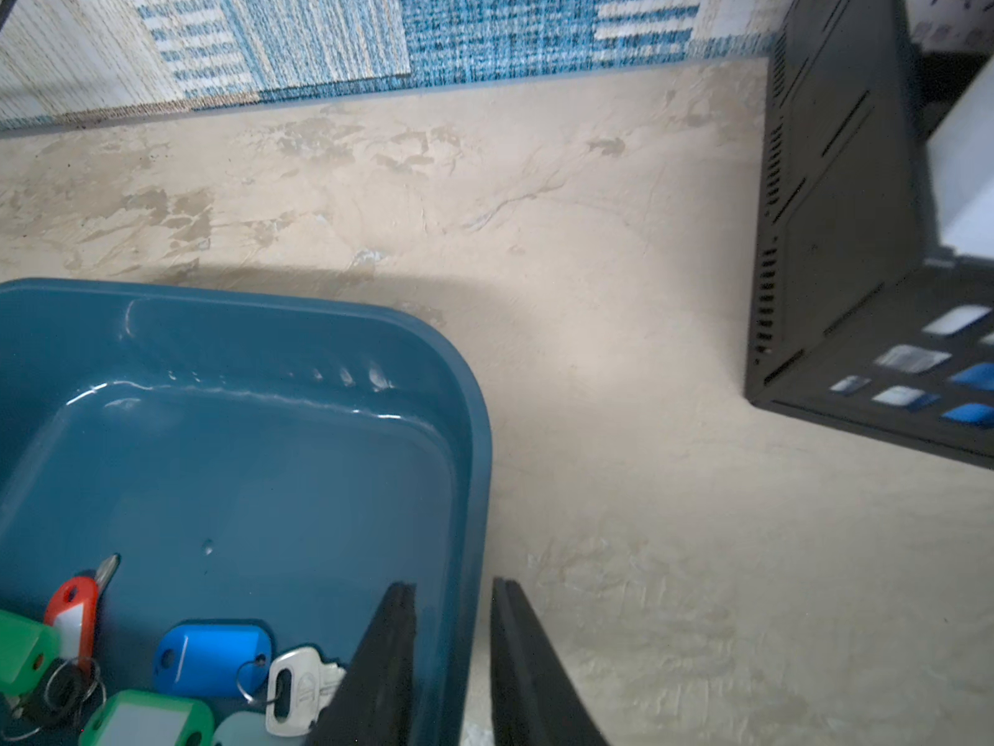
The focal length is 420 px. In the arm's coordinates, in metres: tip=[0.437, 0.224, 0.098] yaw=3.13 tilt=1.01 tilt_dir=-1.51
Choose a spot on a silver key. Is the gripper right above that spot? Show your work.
Silver key: at (315, 679)
Spot straight below the gripper: (457, 611)
Error right in the image ≈ -0.061 m
Error up in the image ≈ -0.019 m
Image right, in the arm's axes = (cos(yaw), sin(yaw)) = (cos(3.13), sin(3.13)) = (-1.000, 0.012)
Image up, in the arm's axes = (-sin(yaw), cos(yaw)) = (-0.012, -1.000)
Move = error right × image right + error up × image up = -0.061 × (-1.000, 0.012) + (-0.019) × (-0.012, -1.000) = (0.061, 0.018) m
Goal = tip + move = (0.437, 0.224) + (0.061, 0.018) = (0.498, 0.242) m
Length of the move = √(0.061² + 0.018²) = 0.064 m
Lined up (within 0.02 m)? 0.064 ≥ 0.02, so no
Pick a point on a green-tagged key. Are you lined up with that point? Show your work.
Green-tagged key: at (12, 651)
Spot straight below the gripper: (457, 611)
Error right in the image ≈ -0.179 m
Error up in the image ≈ -0.011 m
Image right, in the arm's axes = (cos(yaw), sin(yaw)) = (cos(3.13), sin(3.13)) = (-1.000, 0.012)
Image up, in the arm's axes = (-sin(yaw), cos(yaw)) = (-0.012, -1.000)
Move = error right × image right + error up × image up = -0.179 × (-1.000, 0.012) + (-0.011) × (-0.012, -1.000) = (0.179, 0.009) m
Goal = tip + move = (0.437, 0.224) + (0.179, 0.009) = (0.616, 0.233) m
Length of the move = √(0.179² + 0.009²) = 0.179 m
Lined up (within 0.02 m)? 0.179 ≥ 0.02, so no
